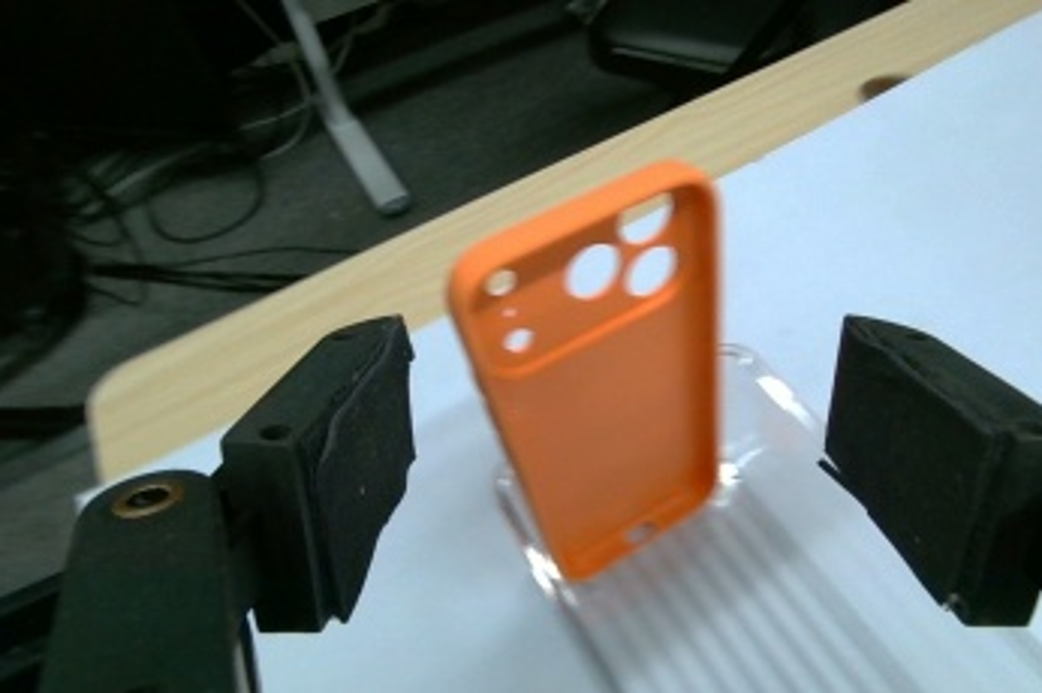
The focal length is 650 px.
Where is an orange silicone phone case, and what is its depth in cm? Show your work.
Position in the image: (588, 329)
Edge pixels: (495, 424), (714, 331)
Apparent span = √((714 - 495)² + (424 - 331)²) = 238 px
Physical span ≈ 7.4 cm
Distance = focal length · physical span / apparent span = 650 · 7.4 / 238 = 20.2 cm
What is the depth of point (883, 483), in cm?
9.4
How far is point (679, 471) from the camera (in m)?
0.249
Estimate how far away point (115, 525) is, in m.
0.064
